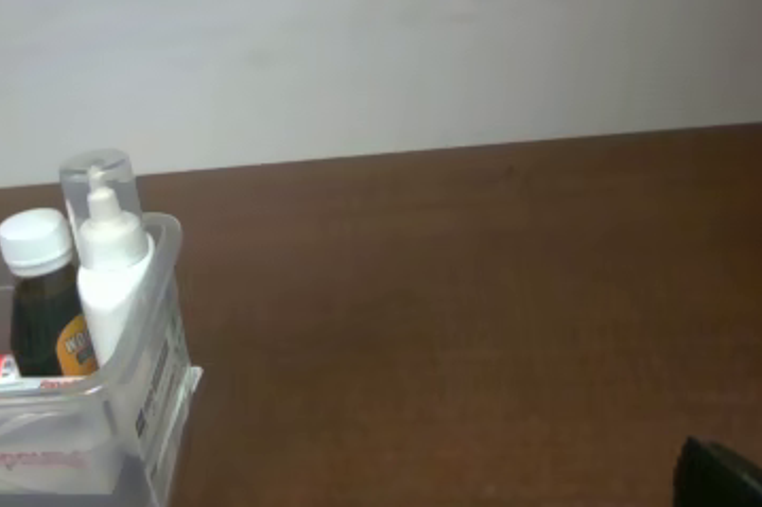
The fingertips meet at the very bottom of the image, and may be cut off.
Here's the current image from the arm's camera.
What left-right shift would put the TCP in line with the white bottle located at column 113, row 238, in centimeters?
Left: 7.7 centimeters
How far in front of the tool tip does the white bottle located at column 113, row 238 sit along the gripper's axis, ignoring sideways offset, in centimeters?
Roughly 19.9 centimeters
